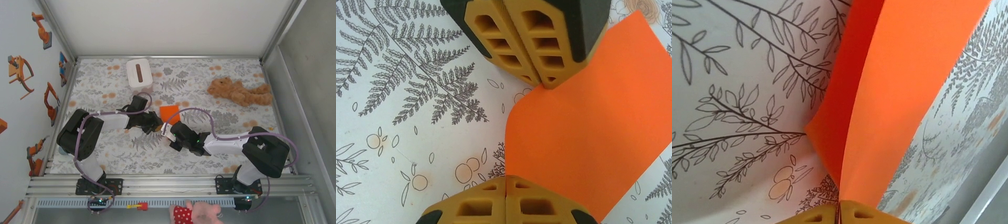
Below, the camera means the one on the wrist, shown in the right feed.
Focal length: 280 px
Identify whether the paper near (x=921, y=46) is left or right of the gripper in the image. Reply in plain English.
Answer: The paper near (x=921, y=46) is positioned to the gripper's right.
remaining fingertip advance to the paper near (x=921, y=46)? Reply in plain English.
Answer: The paper near (x=921, y=46) lies ahead of the gripper tips, along the gripper axis, by 5.3 cm.
